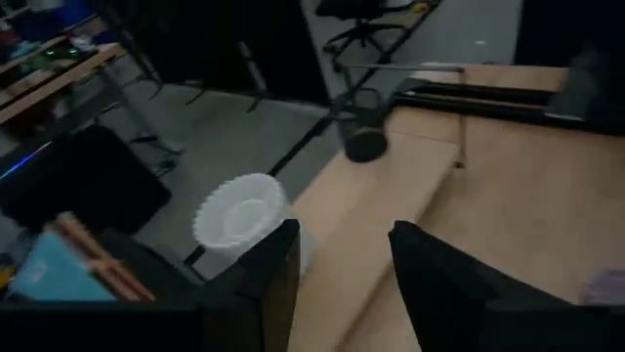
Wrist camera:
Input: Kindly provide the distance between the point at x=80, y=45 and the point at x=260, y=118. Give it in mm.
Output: About 1320 mm apart.
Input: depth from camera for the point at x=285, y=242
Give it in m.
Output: The point at x=285, y=242 sits about 0.085 m away.
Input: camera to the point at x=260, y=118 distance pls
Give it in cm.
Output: About 254.0 cm from the camera.
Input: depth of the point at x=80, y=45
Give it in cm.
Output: 216.8 cm.
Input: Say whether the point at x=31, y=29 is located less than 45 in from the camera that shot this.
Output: Nope
